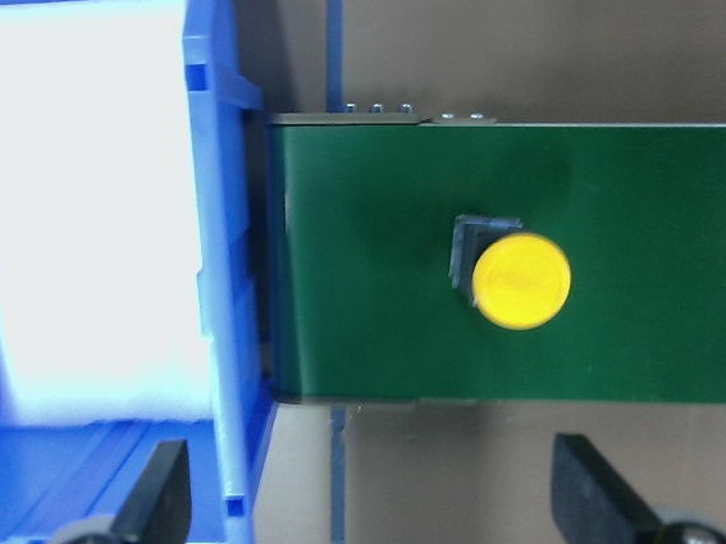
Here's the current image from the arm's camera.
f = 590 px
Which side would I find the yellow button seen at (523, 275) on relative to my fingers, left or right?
right

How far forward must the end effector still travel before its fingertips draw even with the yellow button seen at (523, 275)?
Close to 9.3 centimeters.

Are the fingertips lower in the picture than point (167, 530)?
No.

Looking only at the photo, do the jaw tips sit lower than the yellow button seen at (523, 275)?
Yes.

